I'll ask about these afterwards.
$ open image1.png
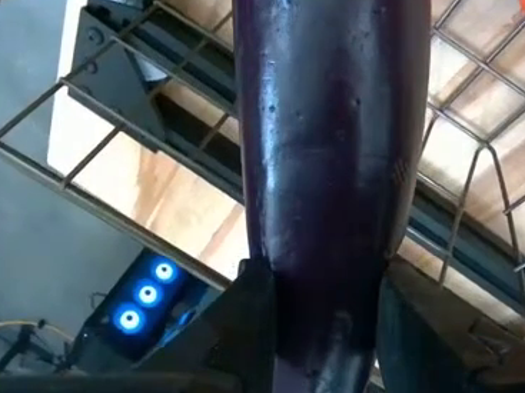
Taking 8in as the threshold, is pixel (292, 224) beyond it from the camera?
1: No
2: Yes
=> 1
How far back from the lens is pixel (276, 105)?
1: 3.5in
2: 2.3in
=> 1
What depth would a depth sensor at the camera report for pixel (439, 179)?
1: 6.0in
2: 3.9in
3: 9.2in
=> 3
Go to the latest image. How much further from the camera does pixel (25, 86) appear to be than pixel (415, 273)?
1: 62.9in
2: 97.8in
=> 1
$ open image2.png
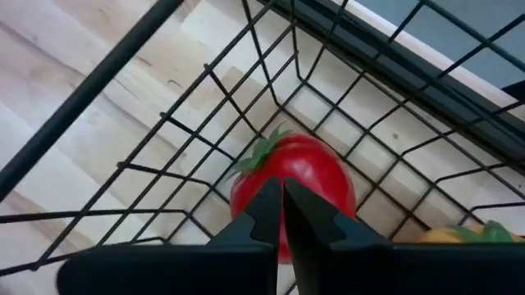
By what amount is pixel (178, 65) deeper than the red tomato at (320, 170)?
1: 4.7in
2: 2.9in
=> 2
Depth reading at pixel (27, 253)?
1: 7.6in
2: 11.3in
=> 1
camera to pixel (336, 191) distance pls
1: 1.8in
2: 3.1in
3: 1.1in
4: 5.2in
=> 4
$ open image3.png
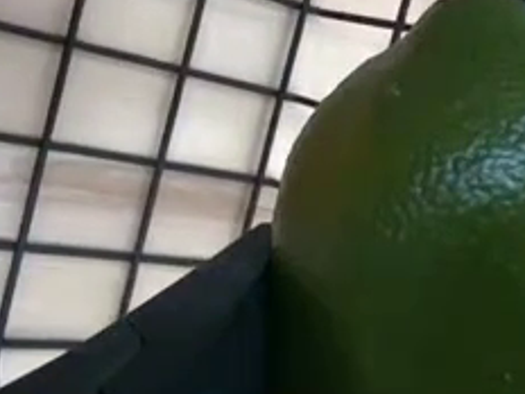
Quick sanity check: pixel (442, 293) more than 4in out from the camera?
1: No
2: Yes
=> 1
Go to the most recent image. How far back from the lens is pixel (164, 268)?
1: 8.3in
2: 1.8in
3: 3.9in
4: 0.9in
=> 1
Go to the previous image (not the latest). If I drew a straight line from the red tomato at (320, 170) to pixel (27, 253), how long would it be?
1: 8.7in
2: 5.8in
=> 1
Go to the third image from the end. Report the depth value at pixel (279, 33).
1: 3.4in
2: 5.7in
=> 1
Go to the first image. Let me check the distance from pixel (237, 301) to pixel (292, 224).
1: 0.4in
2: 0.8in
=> 2
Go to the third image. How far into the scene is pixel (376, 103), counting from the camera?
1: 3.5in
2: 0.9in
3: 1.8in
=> 1
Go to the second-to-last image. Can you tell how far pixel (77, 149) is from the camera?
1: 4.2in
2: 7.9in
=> 2
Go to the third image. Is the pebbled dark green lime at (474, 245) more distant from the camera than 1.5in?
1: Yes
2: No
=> 1
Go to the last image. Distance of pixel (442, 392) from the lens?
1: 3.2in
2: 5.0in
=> 1
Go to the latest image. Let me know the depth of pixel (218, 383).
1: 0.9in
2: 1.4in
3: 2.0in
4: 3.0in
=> 4
